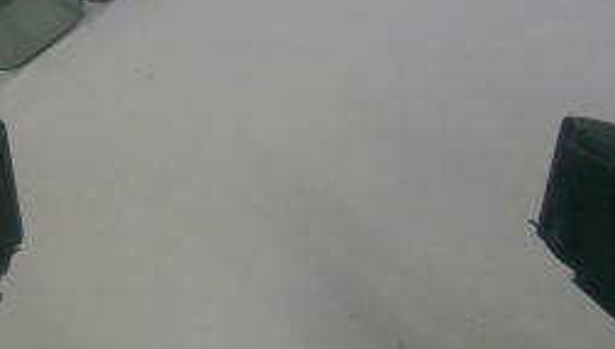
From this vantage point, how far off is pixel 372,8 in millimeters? Close to 242 mm.
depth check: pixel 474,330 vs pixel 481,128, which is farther That's pixel 481,128.
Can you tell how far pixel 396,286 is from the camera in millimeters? That's 172 mm.
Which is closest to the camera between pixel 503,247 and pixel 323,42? Pixel 503,247 is the nearer one.
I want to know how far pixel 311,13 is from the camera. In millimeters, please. Looks like 246 mm.
